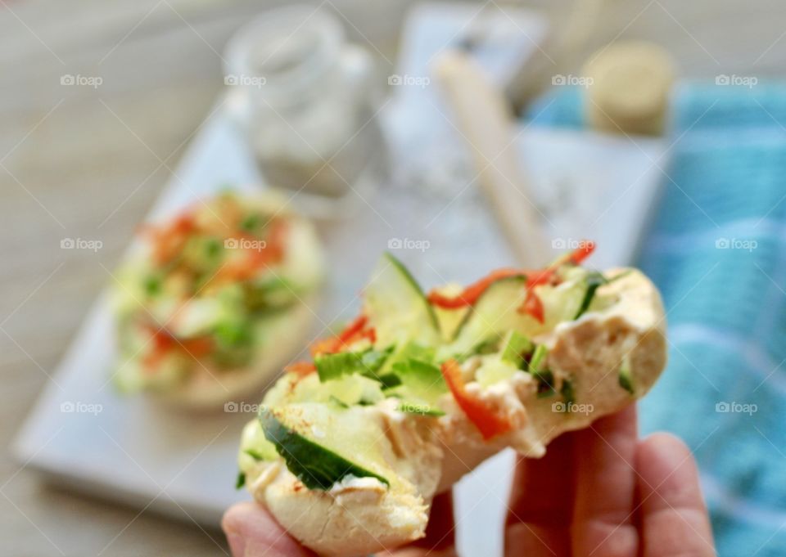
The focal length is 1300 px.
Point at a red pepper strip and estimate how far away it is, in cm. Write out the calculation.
Location: (503, 273)
Edge pixels: (430, 303), (594, 249)
Apparent span = √((594 − 430)² + (303 − 249)²) = 173 px
Physical span ≈ 4.4 cm
Depth = focal length × physical span / apparent span = 1300 × 4.4 / 173 = 33.1 cm
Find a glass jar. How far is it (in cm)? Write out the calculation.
Location: (304, 101)
Edge pixels: (270, 11), (341, 198)
Apparent span = √((341 − 270)² + (198 − 11)²) = 200 px
Physical span ≈ 7.7 cm
Depth = focal length × physical span / apparent span = 1300 × 7.7 / 200 = 50.0 cm
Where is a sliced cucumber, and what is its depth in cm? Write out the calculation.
Location: (309, 451)
Edge pixels: (262, 410), (388, 485)
Apparent span = √((388 − 262)² + (485 − 410)²) = 147 px
Physical span ≈ 3.3 cm
Depth = focal length × physical span / apparent span = 1300 × 3.3 / 147 = 29.2 cm
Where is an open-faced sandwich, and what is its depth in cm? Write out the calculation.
Location: (444, 395)
Edge pixels: (248, 487), (654, 290)
Apparent span = √((654 − 248)² + (487 − 290)²) = 451 px
Physical span ≈ 11.0 cm
Depth = focal length × physical span / apparent span = 1300 × 11.0 / 451 = 31.7 cm
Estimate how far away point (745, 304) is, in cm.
42.6
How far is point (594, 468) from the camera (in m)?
0.346
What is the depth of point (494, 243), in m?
0.484
